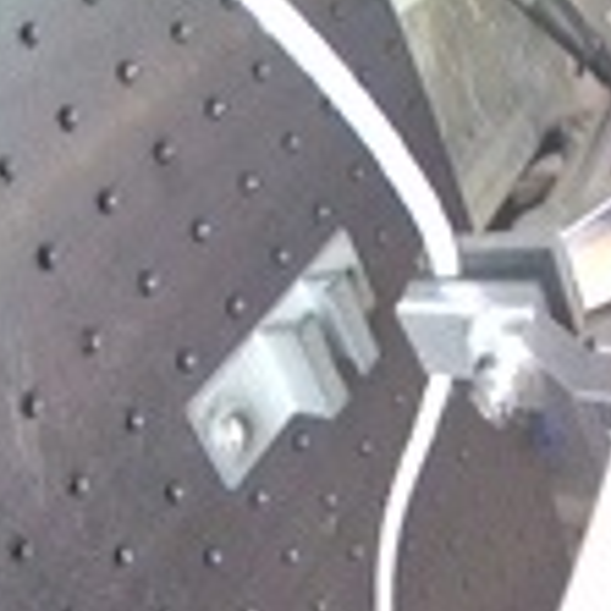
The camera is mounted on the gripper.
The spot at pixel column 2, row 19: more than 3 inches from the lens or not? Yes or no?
yes

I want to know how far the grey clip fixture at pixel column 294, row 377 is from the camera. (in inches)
8.3 inches

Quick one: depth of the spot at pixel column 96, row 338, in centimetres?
18.1 centimetres

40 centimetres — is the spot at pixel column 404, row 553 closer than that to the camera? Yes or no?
yes

